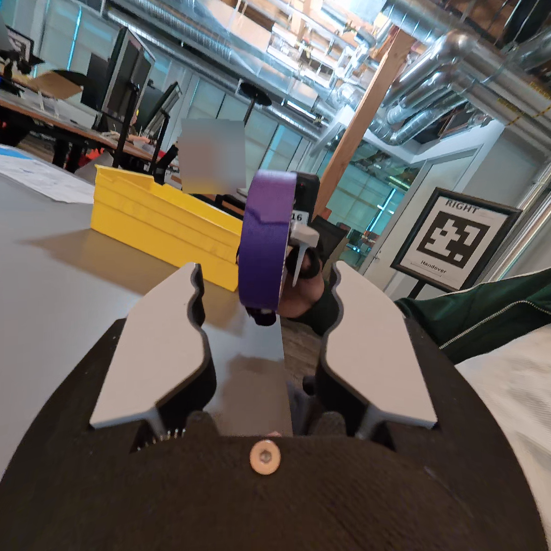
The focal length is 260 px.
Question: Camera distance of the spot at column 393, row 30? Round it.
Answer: 2.7 m

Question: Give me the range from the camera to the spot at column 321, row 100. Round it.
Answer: 4.7 m

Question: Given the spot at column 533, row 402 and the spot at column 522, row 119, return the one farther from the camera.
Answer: The spot at column 522, row 119

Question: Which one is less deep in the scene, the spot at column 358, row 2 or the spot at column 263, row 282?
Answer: The spot at column 263, row 282

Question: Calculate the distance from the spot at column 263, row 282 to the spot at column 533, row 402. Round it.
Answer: 0.3 m

